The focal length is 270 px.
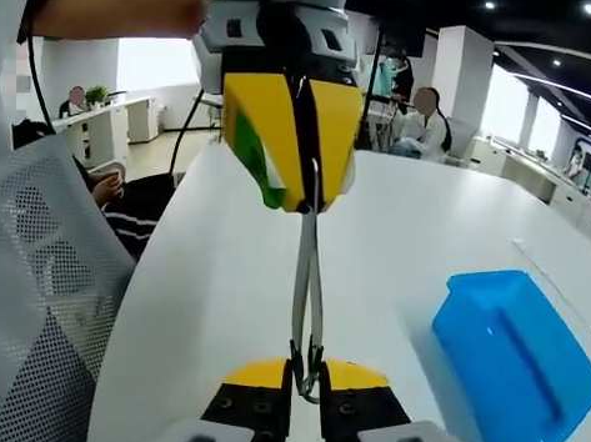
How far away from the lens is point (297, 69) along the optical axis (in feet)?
0.321

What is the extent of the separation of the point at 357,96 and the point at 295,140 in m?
0.037

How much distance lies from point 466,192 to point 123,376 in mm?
708

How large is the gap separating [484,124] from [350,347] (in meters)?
5.077

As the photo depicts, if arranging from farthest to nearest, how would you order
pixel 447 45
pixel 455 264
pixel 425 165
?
pixel 447 45 > pixel 425 165 > pixel 455 264

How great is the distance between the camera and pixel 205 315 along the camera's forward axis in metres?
0.196

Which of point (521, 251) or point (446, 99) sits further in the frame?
point (446, 99)

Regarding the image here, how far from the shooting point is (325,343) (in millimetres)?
183

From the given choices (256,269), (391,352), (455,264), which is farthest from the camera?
(455,264)

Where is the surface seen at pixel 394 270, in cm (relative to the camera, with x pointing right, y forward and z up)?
(10.6, 26.8, -5.2)

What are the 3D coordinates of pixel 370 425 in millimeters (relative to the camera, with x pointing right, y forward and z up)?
(21, 56, -57)

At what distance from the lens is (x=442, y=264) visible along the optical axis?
287 millimetres

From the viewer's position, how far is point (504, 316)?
204 mm

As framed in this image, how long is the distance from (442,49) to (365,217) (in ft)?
14.798

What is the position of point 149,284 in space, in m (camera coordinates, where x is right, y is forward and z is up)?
(-0.137, 0.215, -0.056)

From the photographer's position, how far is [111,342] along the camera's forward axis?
0.504 ft

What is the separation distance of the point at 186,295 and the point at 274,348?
9.1 centimetres

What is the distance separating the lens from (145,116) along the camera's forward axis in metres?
3.229

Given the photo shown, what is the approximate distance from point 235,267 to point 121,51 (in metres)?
5.059

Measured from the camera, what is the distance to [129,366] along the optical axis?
14.1 cm

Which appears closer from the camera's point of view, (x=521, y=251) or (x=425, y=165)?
(x=521, y=251)

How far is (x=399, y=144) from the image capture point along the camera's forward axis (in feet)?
6.727

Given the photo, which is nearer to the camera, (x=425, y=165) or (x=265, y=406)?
(x=265, y=406)
